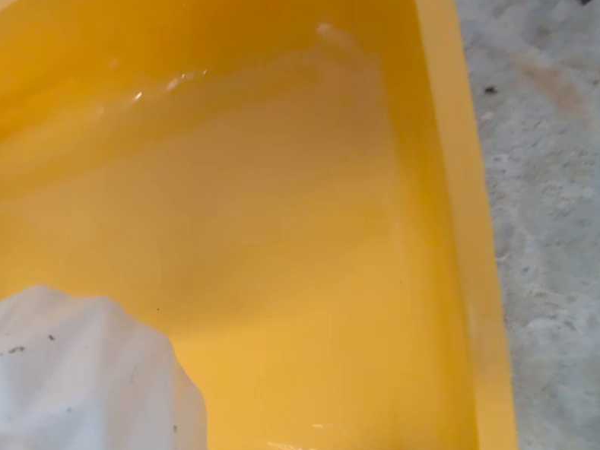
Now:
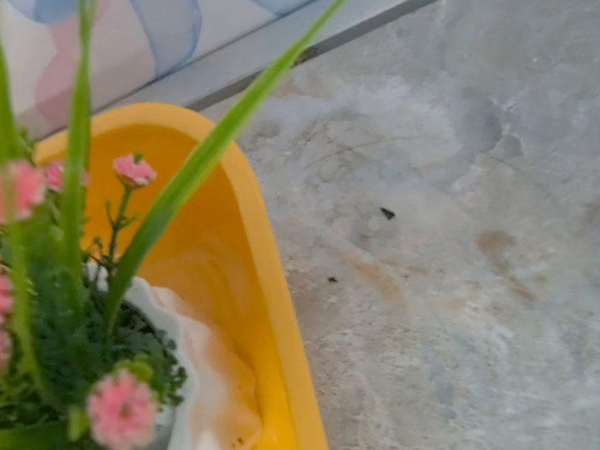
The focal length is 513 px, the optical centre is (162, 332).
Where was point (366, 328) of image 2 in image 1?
[526, 153]
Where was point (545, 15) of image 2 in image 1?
out of view
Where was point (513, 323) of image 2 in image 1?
out of view
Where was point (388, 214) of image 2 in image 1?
out of view
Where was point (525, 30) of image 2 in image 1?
out of view
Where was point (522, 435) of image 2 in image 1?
out of view
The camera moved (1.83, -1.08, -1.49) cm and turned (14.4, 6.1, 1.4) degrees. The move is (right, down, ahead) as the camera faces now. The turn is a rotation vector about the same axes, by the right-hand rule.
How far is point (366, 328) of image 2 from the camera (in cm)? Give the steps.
Match in image 1: (526, 153)
Lens distortion: small, but non-square pixels can throw off triangulation
Depth by eye ~ 19.8 cm
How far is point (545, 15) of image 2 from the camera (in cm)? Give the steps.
Match in image 1: out of view, so can't triangulate
Depth by eye ~ 19.1 cm
